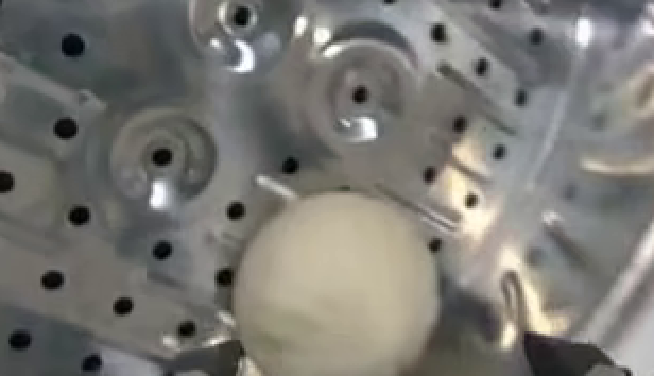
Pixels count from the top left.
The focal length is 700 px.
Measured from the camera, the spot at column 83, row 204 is 22.1 cm away.
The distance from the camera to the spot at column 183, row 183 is 23.2 cm.
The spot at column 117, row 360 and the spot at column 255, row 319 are 4.8 cm apart.
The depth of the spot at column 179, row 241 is 23.7 cm.
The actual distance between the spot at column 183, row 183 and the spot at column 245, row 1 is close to 6.2 cm.
